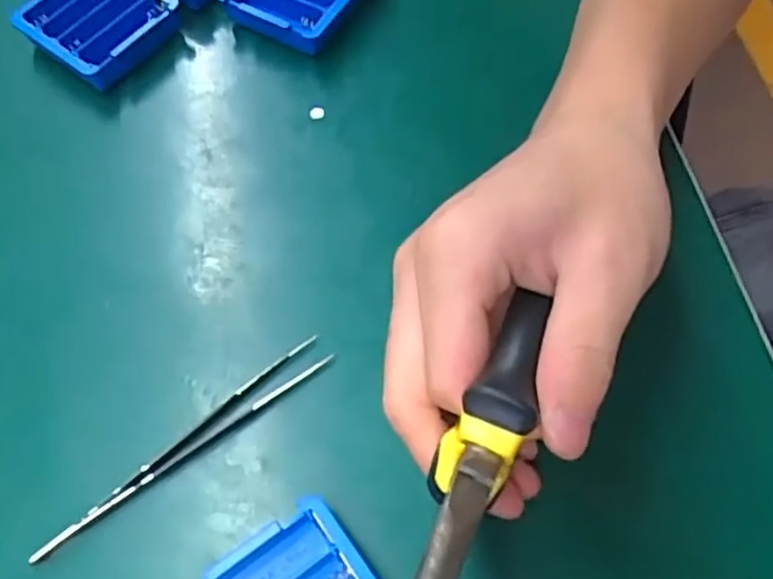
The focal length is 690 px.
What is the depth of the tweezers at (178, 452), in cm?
26.6
